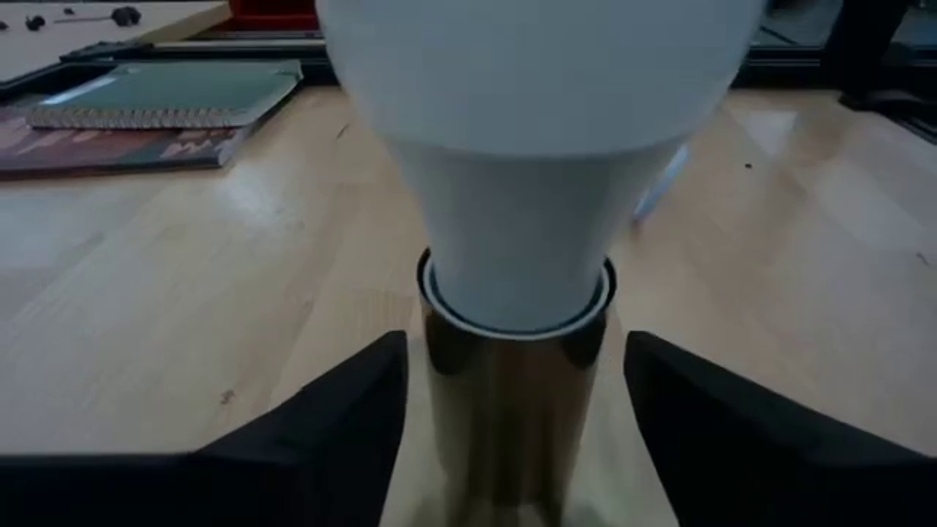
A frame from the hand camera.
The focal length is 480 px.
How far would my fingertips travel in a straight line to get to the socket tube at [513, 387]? 0.6 inches
